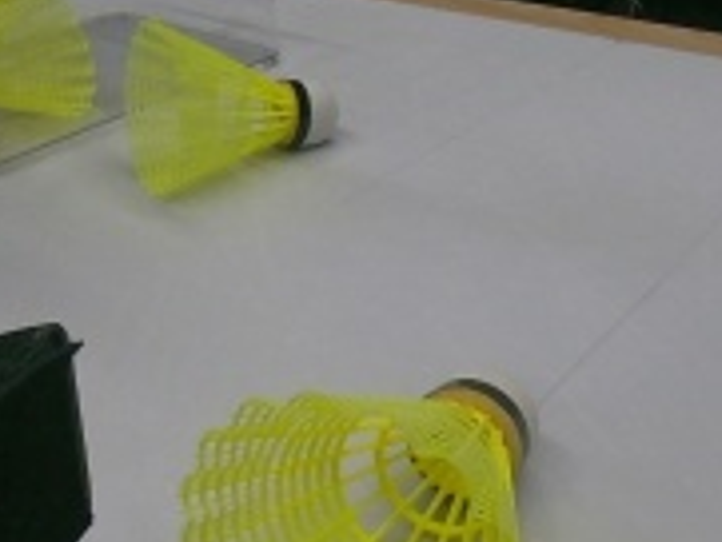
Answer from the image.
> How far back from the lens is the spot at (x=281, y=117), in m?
0.343 m
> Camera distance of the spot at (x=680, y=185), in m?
0.314 m
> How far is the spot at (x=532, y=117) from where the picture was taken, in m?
0.378 m
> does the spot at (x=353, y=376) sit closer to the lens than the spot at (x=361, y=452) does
no
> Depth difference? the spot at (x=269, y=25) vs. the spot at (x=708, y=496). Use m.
0.257 m
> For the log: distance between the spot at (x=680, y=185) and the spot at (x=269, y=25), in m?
0.227 m
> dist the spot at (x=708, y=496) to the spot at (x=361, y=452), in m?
0.079 m
